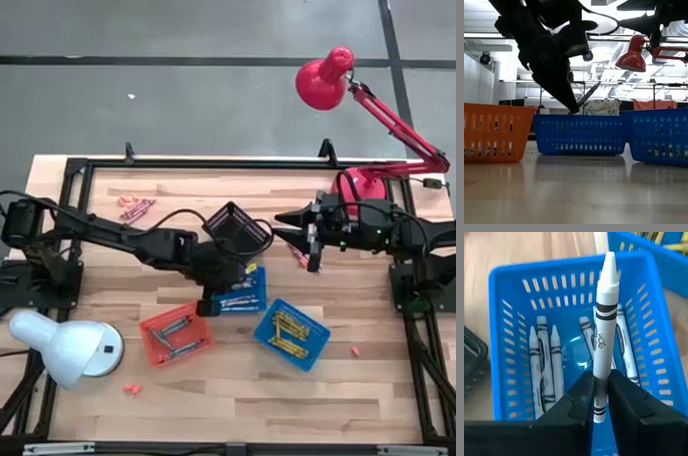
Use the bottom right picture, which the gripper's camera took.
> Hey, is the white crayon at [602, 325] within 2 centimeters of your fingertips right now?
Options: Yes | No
No
